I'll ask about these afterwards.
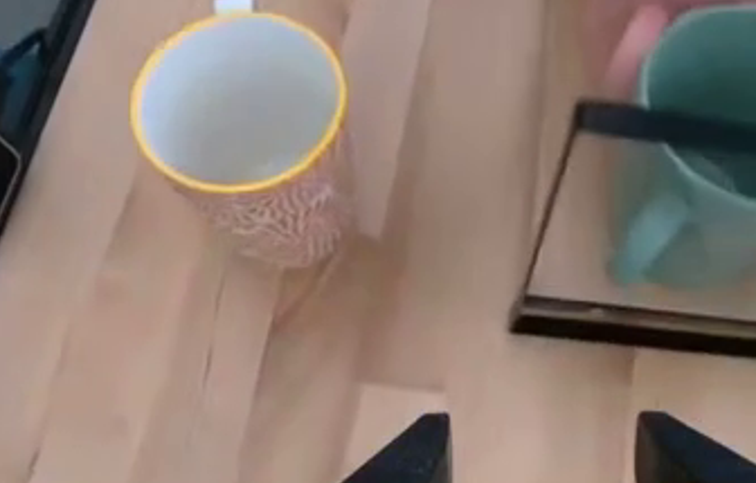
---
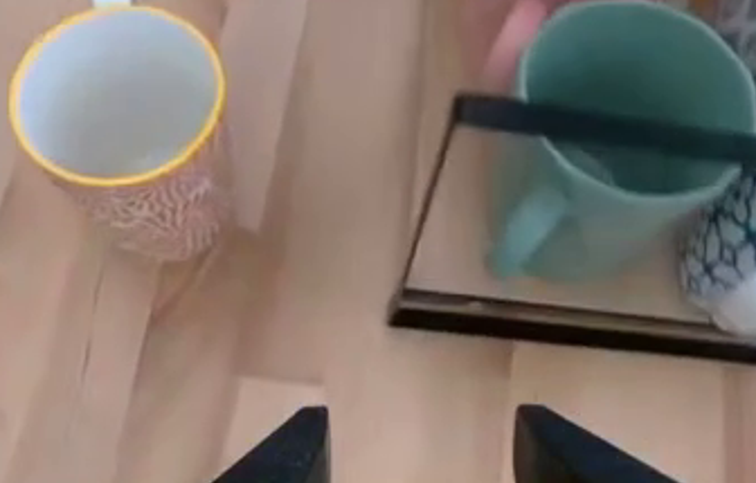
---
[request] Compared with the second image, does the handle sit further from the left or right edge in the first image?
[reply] left
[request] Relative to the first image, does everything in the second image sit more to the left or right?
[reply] left
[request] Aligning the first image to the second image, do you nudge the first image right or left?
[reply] left
